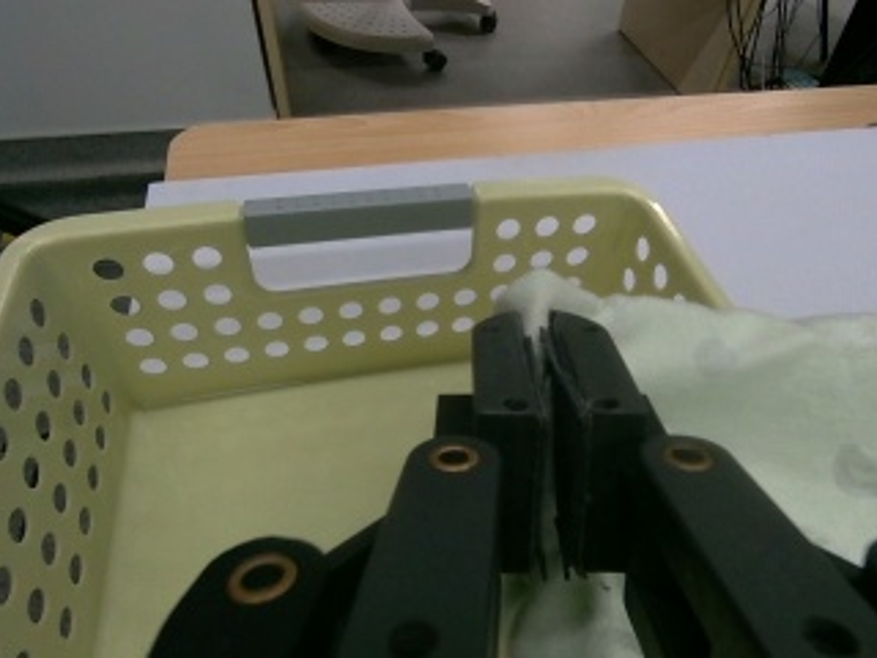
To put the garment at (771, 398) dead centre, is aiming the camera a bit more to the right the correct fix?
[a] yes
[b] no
a
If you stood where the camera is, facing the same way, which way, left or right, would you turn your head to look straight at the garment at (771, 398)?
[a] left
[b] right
b
